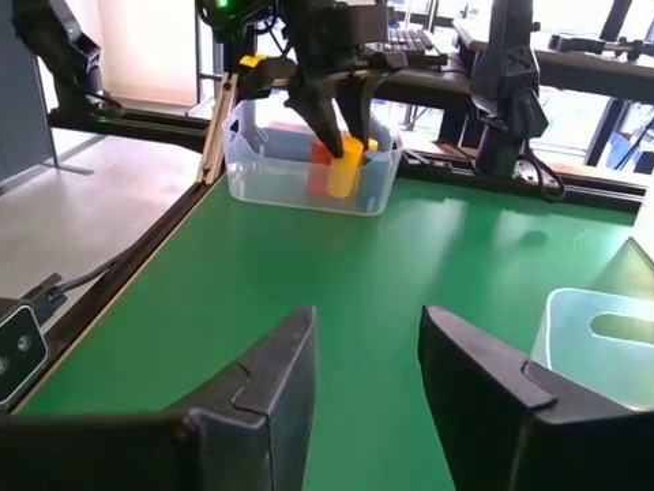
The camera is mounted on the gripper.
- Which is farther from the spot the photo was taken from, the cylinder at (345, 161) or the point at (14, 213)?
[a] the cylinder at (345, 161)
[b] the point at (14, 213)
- b
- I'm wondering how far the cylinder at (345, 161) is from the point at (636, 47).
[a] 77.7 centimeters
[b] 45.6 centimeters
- a
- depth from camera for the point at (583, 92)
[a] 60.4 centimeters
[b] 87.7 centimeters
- b
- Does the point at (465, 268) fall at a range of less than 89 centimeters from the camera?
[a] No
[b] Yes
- b
